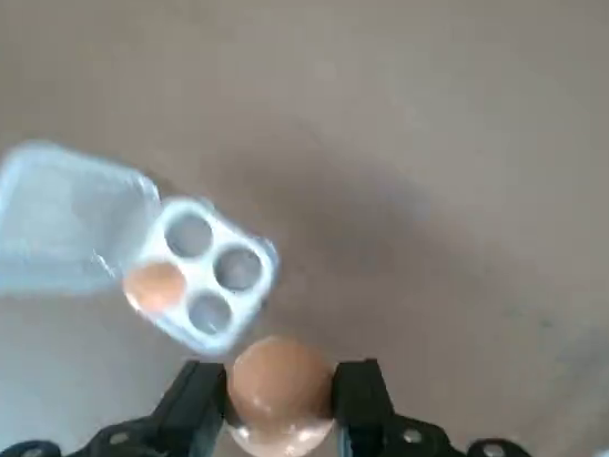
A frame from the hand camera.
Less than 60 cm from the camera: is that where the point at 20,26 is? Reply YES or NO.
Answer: YES
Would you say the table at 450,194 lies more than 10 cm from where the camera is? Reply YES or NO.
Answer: YES
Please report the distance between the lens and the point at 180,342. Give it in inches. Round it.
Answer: 15
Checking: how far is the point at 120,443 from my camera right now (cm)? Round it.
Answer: 10
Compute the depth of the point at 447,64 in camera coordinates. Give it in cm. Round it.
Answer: 32
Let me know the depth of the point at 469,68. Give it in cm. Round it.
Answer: 32
